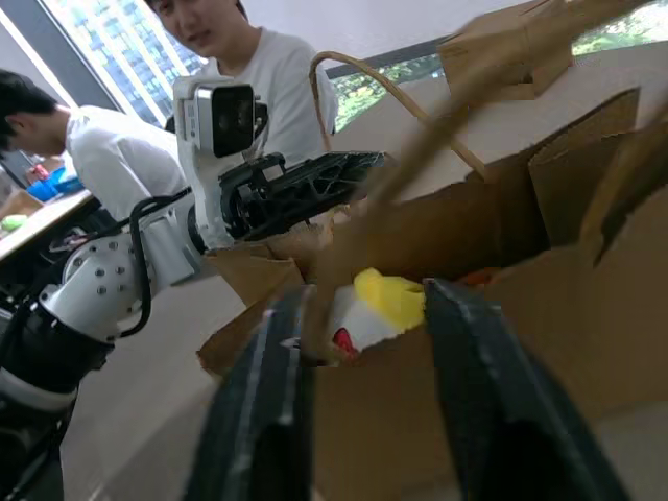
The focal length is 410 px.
Between the spot at pixel <281, 246> and the spot at pixel <223, 408>, the one closer to the camera is the spot at pixel <223, 408>.
The spot at pixel <196, 229> and the spot at pixel <288, 236> differ in depth, and the closer of them is the spot at pixel <288, 236>.
Along the optical axis, the spot at pixel <197, 266> is offset behind the spot at pixel <483, 377> by 9 in.
The spot at pixel <57, 314> sits 10 in from the camera.
The spot at pixel <281, 246> and the spot at pixel <197, 266> sit about 4 in from each other.
